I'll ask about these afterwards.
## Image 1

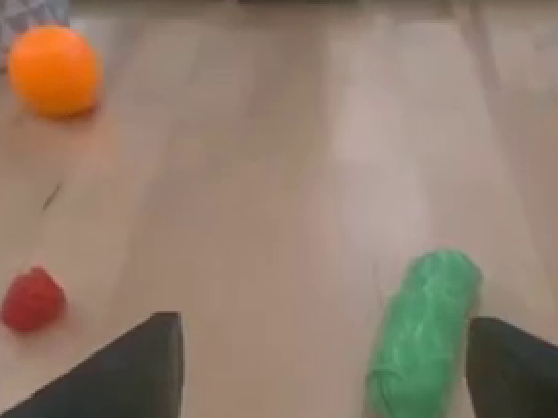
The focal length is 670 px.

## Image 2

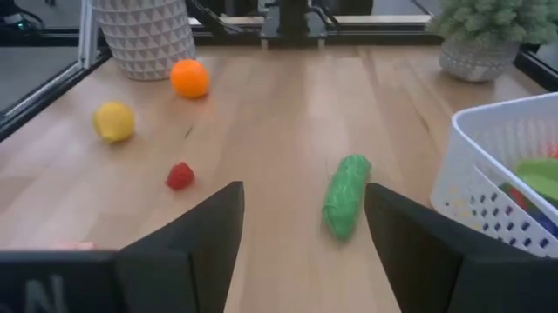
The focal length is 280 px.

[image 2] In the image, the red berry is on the left.
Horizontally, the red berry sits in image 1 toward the left.
